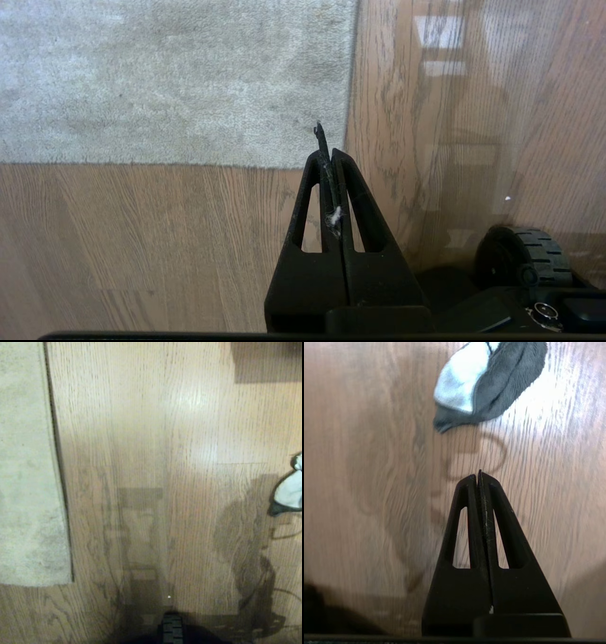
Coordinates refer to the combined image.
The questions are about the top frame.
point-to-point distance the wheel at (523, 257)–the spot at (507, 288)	0.102m.
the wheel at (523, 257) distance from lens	0.445m.
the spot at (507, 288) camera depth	0.374m.
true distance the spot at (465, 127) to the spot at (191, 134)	0.422m.
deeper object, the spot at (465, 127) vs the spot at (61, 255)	The spot at (61, 255).
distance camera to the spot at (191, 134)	0.476m.
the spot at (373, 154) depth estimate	0.494m.
